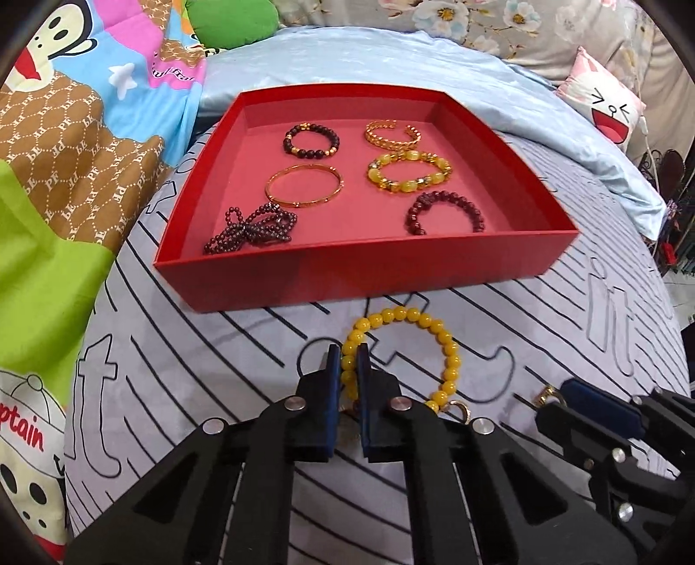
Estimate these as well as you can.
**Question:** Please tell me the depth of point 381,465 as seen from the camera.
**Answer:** 4.1 in

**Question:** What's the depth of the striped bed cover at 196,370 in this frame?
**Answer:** 4.8 in

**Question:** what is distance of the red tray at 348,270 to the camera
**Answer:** 4.9 in

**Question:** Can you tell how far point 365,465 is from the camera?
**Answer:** 4.1 in

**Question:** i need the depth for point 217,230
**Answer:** 6.8 in

